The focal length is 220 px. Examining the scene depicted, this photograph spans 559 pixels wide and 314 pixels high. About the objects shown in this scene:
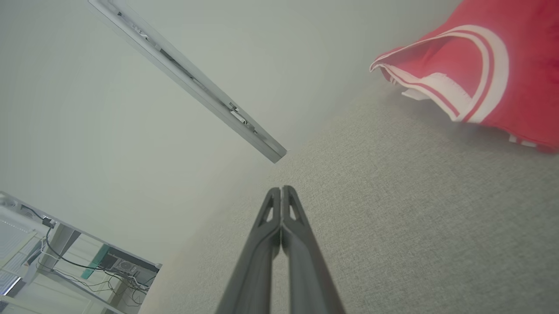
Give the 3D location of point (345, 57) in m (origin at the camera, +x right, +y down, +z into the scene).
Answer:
(0.197, -0.342, 0.634)

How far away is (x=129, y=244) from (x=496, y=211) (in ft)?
4.693

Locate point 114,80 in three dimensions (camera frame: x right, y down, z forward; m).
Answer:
(-0.519, -0.290, 0.667)

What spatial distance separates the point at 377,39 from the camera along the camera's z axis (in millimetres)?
604

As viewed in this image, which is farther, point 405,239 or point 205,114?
point 205,114

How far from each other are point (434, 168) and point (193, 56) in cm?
68.8

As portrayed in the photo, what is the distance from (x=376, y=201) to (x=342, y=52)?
567 mm

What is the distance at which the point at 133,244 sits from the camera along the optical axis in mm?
1150

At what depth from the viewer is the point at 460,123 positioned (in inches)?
7.92

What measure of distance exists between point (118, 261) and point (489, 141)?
188.6 centimetres

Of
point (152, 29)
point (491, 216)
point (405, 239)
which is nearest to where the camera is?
point (491, 216)

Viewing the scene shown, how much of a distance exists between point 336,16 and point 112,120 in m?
0.797

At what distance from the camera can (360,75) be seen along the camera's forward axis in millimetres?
661

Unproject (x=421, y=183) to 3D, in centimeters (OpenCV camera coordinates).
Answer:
(12.9, 1.0, 19.3)

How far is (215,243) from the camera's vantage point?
443mm

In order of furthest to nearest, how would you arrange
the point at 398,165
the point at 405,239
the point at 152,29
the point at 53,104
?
1. the point at 53,104
2. the point at 152,29
3. the point at 398,165
4. the point at 405,239

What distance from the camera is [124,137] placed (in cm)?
78.2

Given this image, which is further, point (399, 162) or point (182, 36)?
point (182, 36)

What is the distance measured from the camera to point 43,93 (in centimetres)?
68.7

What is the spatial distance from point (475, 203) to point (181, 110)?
77.5 cm

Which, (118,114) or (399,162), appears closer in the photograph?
(399,162)

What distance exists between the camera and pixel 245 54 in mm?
635

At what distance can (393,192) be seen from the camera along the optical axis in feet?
0.682
